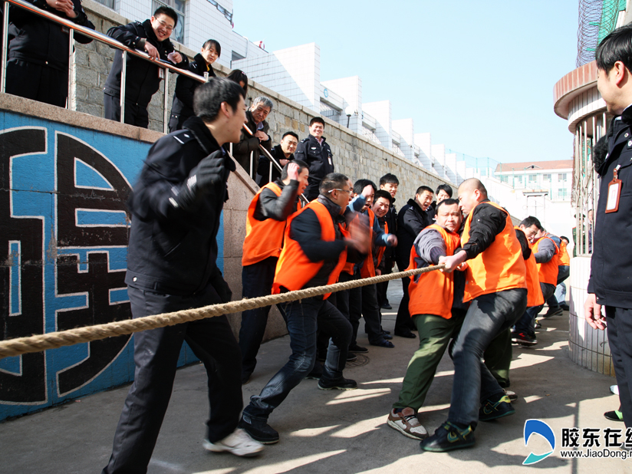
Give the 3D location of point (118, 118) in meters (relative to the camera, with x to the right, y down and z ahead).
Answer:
(-2.05, -1.23, 4.47)

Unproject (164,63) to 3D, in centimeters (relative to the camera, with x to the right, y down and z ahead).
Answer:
(-160, -183, 455)

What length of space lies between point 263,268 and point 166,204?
2195 millimetres

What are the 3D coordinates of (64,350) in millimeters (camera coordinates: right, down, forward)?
(-1849, 830, 3169)

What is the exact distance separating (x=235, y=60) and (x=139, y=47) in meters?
10.6

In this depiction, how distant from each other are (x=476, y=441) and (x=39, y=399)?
301cm

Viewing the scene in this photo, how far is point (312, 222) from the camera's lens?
10.1 ft

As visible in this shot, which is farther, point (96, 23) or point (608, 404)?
point (96, 23)

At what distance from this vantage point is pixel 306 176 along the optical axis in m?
3.13

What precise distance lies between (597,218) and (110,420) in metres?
3.20

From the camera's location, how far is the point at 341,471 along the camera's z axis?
8.04 feet

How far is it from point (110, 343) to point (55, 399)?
1.77 ft

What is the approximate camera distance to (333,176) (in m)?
3.39

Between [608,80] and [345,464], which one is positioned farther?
[345,464]

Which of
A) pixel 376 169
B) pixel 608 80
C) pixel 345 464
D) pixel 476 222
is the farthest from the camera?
pixel 376 169

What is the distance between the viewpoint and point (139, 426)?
6.58 feet

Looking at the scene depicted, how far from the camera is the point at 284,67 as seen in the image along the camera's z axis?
13269mm

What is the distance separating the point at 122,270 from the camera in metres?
3.64

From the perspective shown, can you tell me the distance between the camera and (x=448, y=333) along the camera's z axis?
10.2 feet

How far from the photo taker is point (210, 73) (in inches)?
220

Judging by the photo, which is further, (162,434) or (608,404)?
(608,404)

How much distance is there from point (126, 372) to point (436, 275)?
2669 mm

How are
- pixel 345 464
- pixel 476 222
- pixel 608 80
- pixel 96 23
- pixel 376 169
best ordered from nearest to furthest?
pixel 608 80
pixel 345 464
pixel 476 222
pixel 96 23
pixel 376 169
